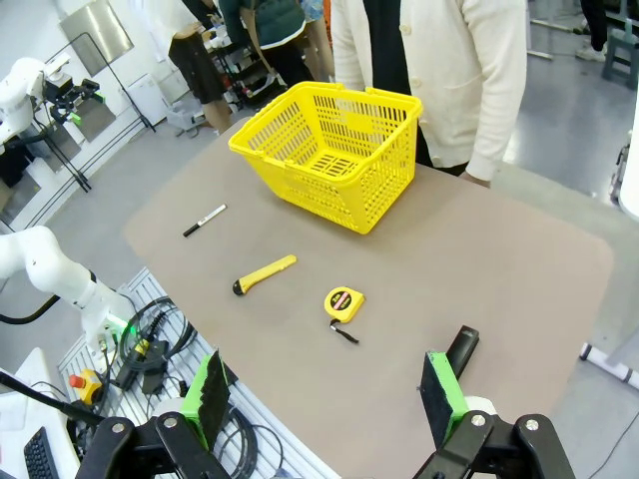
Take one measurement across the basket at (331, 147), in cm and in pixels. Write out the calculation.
Physical size ≈ 27.4 cm
Opposite edges: (300, 205), (352, 91)
Apparent size = √((352 − 300)² + (205 − 91)²) = 125 px
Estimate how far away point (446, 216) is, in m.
0.69
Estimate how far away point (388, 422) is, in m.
0.49
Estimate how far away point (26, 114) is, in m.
0.72
